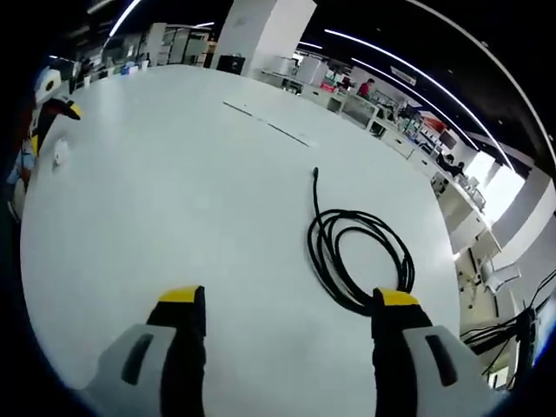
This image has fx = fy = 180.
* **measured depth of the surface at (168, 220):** 0.154 m
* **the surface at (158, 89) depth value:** 0.444 m
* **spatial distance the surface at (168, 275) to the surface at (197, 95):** 0.564 m
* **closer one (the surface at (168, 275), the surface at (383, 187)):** the surface at (168, 275)
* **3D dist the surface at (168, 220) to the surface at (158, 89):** 0.662 m
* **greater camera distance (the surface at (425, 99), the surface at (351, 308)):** the surface at (425, 99)
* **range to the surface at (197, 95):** 0.449 m
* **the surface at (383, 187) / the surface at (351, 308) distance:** 0.321 m
